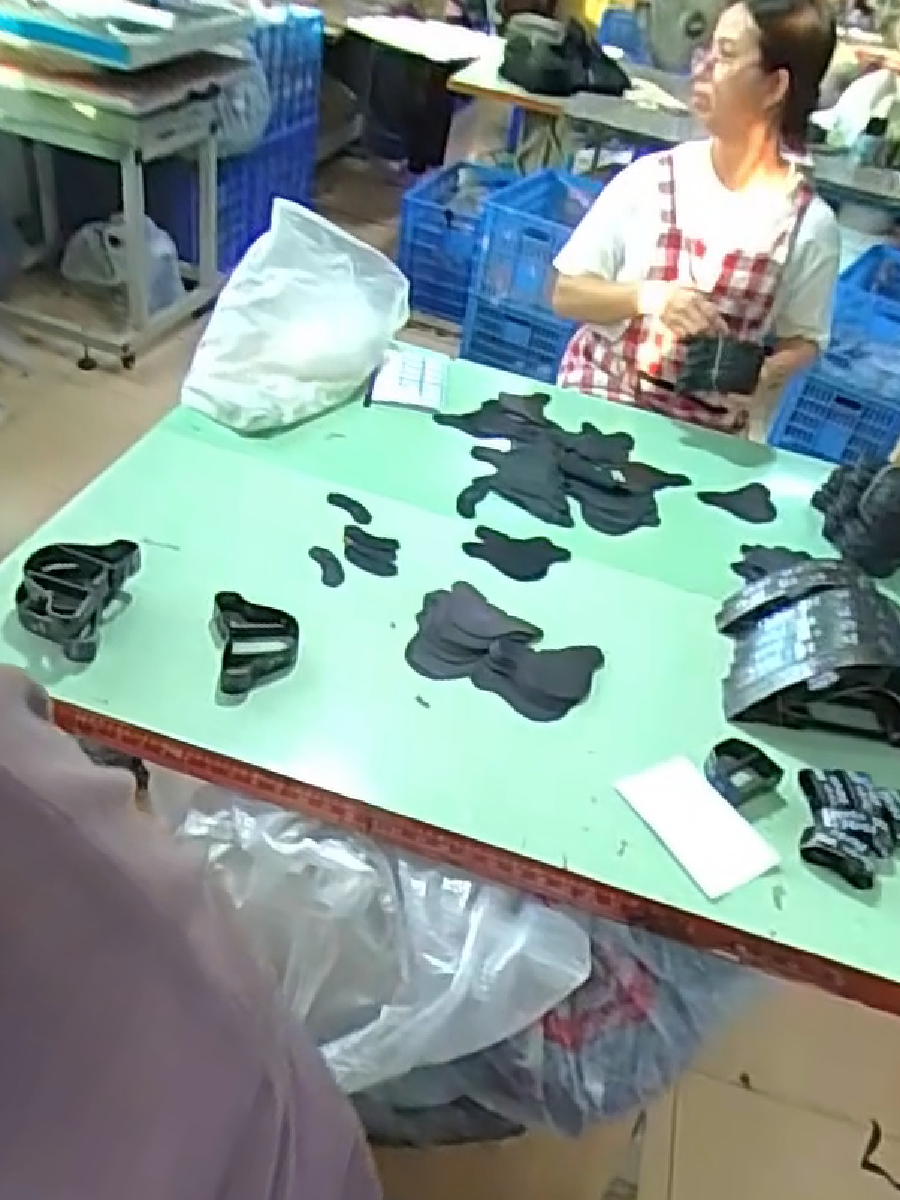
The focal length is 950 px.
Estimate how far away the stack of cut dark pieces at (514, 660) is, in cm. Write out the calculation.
Edge pixels: (416, 614), (585, 700)
Actual size ≈ 23.3 cm
Size in pixels = √((585 − 416)² + (700 − 614)²) = 190 px
Depth = focal length × actual size ÷ size in pixels = 950 × 23.3 ÷ 190 = 116.5 cm
